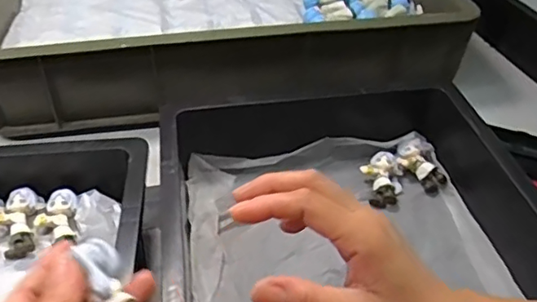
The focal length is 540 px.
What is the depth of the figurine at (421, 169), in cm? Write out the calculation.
Edges: (402, 142), (437, 192)
Real size: about 6.4 cm
Apparent size = sqrt((437 - 402)^2 + (192 - 142)^2) = 61 px
Depth = focal length * real size / apparent size = 540 * 6.4 / 61 = 56.7 cm
